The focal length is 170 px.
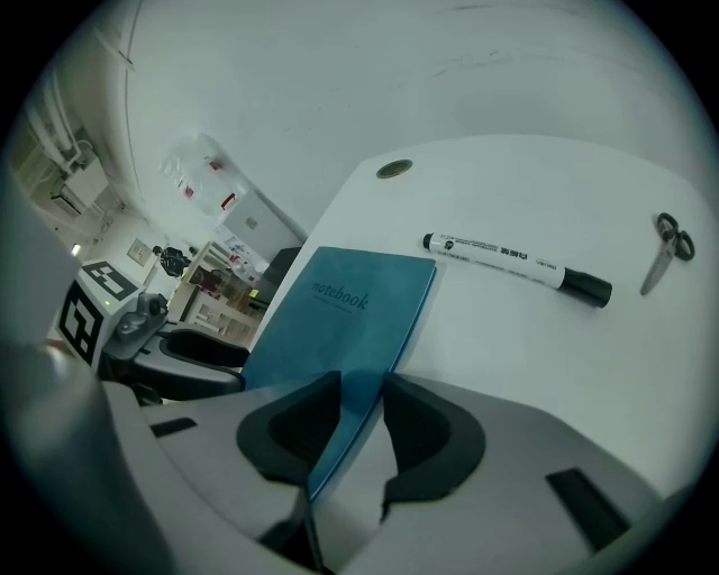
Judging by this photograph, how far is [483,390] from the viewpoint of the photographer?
0.079 meters

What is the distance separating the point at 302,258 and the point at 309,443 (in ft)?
0.714

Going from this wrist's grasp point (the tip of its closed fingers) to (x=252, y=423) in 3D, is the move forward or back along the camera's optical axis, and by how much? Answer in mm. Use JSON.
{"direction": "back", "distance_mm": 65}

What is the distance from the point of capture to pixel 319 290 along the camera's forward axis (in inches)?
6.50

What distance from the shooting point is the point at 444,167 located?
0.207 m

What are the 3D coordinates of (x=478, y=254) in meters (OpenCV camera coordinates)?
(0.087, -0.025, 0.110)

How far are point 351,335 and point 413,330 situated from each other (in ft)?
0.161

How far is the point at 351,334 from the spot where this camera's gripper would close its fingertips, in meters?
0.031

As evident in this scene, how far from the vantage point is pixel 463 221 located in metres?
0.146

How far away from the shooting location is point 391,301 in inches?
5.26

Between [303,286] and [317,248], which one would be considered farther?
[317,248]

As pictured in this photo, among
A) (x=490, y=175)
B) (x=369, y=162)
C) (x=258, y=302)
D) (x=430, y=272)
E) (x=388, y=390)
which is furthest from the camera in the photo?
(x=258, y=302)

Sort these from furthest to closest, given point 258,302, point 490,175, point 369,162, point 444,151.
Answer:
point 258,302 → point 369,162 → point 444,151 → point 490,175

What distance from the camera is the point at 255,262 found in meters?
1.000

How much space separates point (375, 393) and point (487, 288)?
0.111m

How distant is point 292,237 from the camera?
1.086 metres

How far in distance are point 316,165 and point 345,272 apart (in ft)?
2.261

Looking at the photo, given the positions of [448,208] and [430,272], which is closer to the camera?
[430,272]

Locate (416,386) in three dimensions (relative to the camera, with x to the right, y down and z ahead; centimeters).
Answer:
(2.9, 5.2, 8.0)

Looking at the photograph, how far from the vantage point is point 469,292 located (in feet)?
0.368

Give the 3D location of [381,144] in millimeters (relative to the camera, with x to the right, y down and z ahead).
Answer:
(70, -477, 464)

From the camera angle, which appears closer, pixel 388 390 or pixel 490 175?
pixel 388 390

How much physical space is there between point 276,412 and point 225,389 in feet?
0.360

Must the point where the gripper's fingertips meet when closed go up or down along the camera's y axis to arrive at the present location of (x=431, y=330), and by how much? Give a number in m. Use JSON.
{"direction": "up", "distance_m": 0.023}

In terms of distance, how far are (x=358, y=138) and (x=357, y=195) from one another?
40.5cm

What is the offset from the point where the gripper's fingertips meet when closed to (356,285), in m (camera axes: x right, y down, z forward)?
(0.004, -0.055, 0.044)

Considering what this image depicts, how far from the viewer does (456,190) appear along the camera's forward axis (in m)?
0.172
